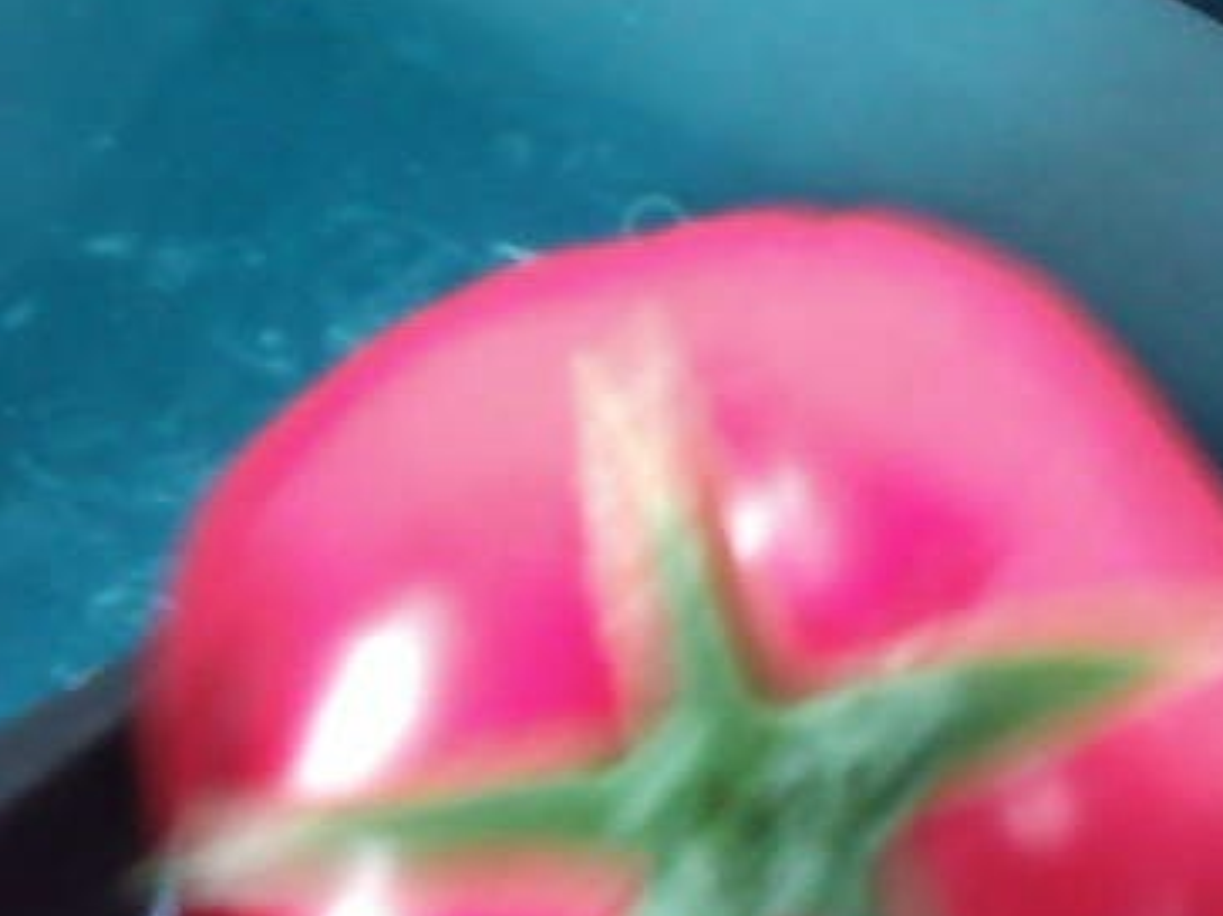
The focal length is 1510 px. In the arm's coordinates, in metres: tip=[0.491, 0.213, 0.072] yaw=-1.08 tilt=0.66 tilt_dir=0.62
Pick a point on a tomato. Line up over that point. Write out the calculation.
Tomato: at (753, 688)
Going straight down, the gripper lands at: (736, 673)
Error right in the picture ≈ 0.004 m
Error up in the picture ≈ -0.002 m
Picture right, in the arm's axes = (cos(yaw), sin(yaw)) = (cos(-1.08), sin(-1.08)) = (0.471, -0.882)
Picture up, in the arm's axes = (-sin(yaw), cos(yaw)) = (0.882, 0.471)
Move = error right × picture right + error up × picture up = 0.004 × (0.471, -0.882) + (-0.002) × (0.882, 0.471) = (0.000, -0.004) m
Goal = tip + move = (0.491, 0.213) + (0.000, -0.004) = (0.491, 0.209) m
Distance to move = √(0.000² + (-0.004)²) = 0.004 m
Lined up already (within 0.02 m)? 0.004 < 0.02, so yes
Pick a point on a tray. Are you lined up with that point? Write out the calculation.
Tray: at (294, 15)
Going straight down, the gripper lands at: (736, 673)
Error right in the picture ≈ -0.049 m
Error up in the picture ≈ 0.068 m
Picture right, in the arm's axes = (cos(yaw), sin(yaw)) = (cos(-1.08), sin(-1.08)) = (0.471, -0.882)
Picture up, in the arm's axes = (-sin(yaw), cos(yaw)) = (0.882, 0.471)
Move = error right × picture right + error up × picture up = -0.049 × (0.471, -0.882) + 0.068 × (0.882, 0.471) = (0.037, 0.075) m
Goal = tip + move = (0.491, 0.213) + (0.037, 0.075) = (0.528, 0.288) m
Distance to move = √(0.037² + 0.075²) = 0.084 m
Lined up (within 0.02 m)? 0.084 ≥ 0.02, so no
